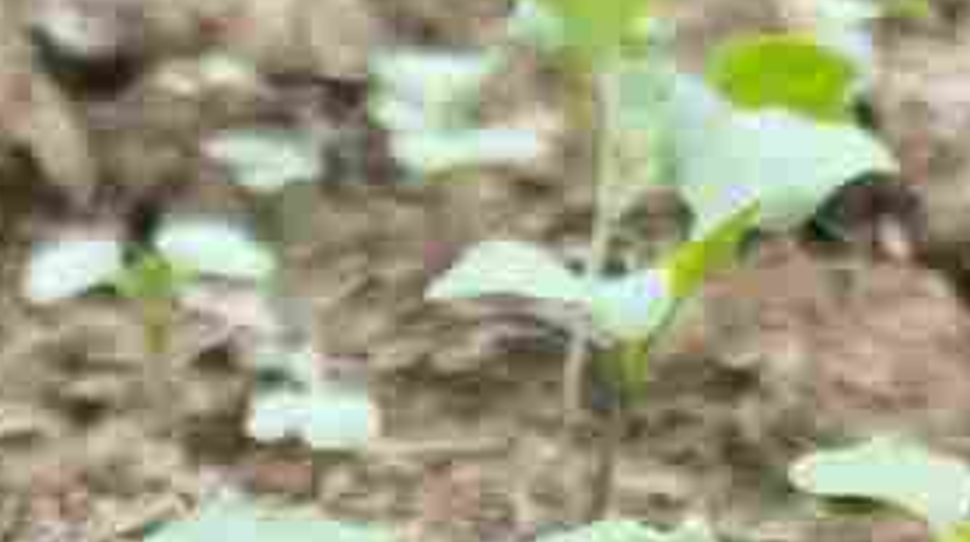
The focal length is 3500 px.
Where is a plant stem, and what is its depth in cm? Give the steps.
Location: (593, 246)
Endpoints: (569, 424), (607, 75)
Apparent size = √((607 − 569)² + (424 − 75)²) = 351 px
Actual size ≈ 3.6 cm
Depth = focal length × actual size / apparent size = 3500 × 3.6 / 351 = 35.9 cm
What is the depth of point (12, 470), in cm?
36.7
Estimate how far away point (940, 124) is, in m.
0.40
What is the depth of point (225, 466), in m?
0.37
